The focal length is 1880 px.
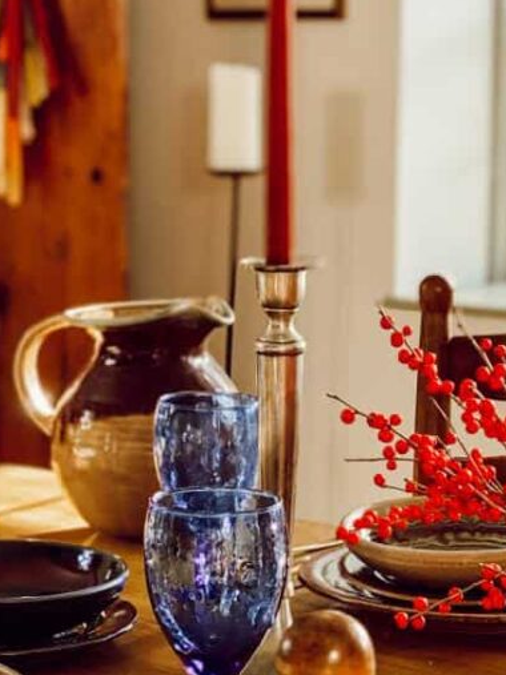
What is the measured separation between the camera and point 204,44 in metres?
3.57

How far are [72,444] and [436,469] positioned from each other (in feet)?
2.39

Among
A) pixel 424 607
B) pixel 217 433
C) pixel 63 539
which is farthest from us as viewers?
pixel 63 539

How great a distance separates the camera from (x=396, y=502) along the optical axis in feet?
5.86

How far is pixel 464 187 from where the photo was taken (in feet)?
11.4

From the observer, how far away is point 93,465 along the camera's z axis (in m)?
1.75

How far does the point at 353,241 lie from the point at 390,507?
167 cm

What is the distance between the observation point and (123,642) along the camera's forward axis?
4.87 ft

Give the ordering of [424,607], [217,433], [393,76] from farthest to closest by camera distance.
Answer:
[393,76], [217,433], [424,607]

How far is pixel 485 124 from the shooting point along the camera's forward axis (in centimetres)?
351

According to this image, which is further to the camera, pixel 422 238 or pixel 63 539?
pixel 422 238

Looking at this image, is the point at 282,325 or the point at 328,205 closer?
the point at 282,325

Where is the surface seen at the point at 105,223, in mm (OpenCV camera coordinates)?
(-262, -204, 3337)

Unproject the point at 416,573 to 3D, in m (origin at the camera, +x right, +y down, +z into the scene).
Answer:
(0.13, 0.19, 1.53)

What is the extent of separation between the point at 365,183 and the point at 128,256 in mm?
570

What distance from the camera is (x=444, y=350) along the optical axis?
2.02m

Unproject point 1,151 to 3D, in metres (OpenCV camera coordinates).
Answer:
(-0.45, -0.34, 3.39)

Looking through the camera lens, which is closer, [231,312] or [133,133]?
[231,312]

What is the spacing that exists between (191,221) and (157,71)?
0.30m

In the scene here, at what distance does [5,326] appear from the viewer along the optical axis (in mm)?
3495

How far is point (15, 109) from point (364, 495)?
94cm

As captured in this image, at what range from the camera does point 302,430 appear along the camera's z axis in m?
3.57

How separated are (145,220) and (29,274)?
34 cm
